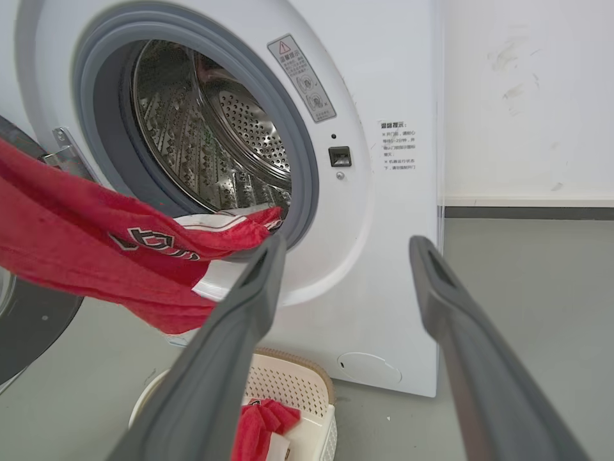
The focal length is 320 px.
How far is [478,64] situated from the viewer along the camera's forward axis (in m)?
0.692

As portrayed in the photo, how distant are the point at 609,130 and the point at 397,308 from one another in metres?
0.732

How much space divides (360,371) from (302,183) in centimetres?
37.1

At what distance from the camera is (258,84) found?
1.016 ft

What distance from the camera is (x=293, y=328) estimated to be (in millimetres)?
532

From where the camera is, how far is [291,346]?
57.2 centimetres

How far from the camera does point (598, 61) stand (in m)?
0.592

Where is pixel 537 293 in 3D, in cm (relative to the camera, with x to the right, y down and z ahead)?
(52.9, 14.6, 66.3)

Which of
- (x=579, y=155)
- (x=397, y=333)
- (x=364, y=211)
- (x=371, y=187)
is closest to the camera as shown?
(x=371, y=187)

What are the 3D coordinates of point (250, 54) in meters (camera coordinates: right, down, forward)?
(-0.053, -0.166, 0.299)

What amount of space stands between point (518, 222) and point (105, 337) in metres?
1.212

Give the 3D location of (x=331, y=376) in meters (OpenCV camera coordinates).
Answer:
(0.047, 0.277, 0.597)

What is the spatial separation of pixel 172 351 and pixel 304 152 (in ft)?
2.191

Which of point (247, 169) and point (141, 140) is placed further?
point (247, 169)

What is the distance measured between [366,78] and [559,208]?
858 millimetres

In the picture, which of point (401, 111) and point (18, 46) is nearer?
point (401, 111)

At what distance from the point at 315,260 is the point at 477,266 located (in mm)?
550

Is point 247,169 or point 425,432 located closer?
point 425,432

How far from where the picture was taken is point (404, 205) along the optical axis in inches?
12.33

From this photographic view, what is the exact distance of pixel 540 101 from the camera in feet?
2.232

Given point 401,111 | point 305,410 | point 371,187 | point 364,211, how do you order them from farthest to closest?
point 305,410 → point 364,211 → point 371,187 → point 401,111

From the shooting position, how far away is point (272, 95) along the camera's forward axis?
31.2 cm

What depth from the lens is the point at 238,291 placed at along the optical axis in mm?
89
